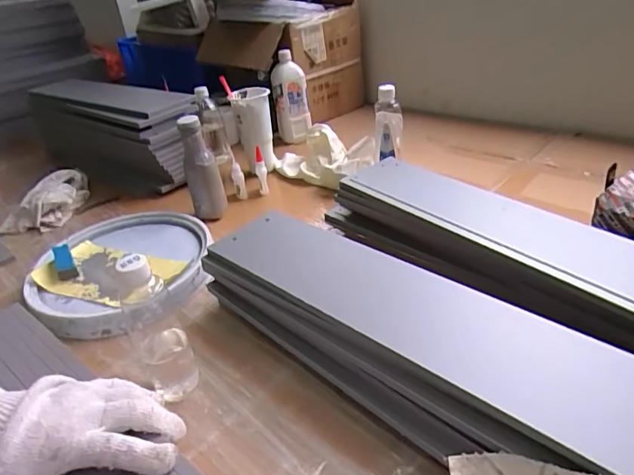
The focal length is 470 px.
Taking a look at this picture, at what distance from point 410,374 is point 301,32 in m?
0.961

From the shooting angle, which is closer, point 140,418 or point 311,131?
point 140,418

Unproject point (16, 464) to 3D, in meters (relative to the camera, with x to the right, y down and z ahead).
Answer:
(-0.213, 0.162, 0.335)

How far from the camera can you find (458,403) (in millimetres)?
435

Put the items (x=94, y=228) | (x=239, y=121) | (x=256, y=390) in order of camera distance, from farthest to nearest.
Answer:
(x=239, y=121)
(x=94, y=228)
(x=256, y=390)

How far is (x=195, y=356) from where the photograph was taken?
0.635 m

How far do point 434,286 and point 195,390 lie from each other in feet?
1.061

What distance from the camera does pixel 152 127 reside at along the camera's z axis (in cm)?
102.5

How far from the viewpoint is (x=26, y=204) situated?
1020 millimetres

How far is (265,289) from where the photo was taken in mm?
596

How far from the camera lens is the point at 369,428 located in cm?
51.8

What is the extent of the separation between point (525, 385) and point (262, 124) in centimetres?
76.9

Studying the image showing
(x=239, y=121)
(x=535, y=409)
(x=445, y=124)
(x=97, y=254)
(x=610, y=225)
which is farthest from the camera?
(x=445, y=124)

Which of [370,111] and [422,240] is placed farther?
[370,111]

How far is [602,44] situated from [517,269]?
1.060 metres

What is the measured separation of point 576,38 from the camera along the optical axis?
132.8 centimetres

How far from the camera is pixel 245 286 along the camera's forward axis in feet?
2.051

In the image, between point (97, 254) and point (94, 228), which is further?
point (94, 228)

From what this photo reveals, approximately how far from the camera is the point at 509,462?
1.304 feet

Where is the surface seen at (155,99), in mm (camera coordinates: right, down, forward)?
(-402, -346, 1176)

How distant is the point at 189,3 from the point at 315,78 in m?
0.467

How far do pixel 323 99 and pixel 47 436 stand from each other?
3.818ft

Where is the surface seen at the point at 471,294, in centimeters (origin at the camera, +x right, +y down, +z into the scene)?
(17.8, 6.6, 54.3)
